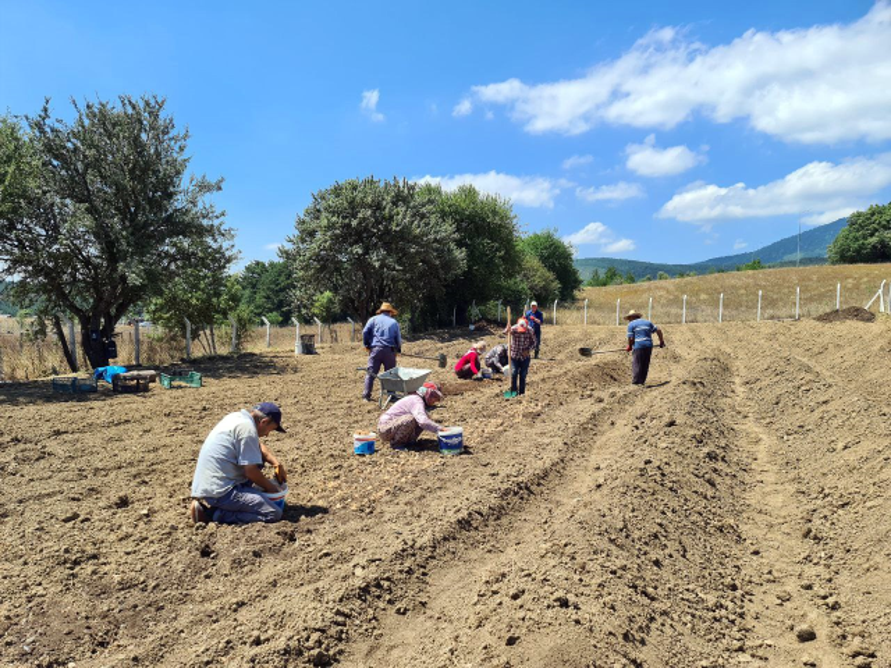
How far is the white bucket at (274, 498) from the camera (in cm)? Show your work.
Endpoints: (283, 484), (283, 511)
Actual span ~ 24.8 cm
Apparent span = 511 - 484 = 27 px
Focal length ~ 570 px
Distance = focal length * actual span / apparent span = 570 * 24.8 / 27 = 523.6 cm
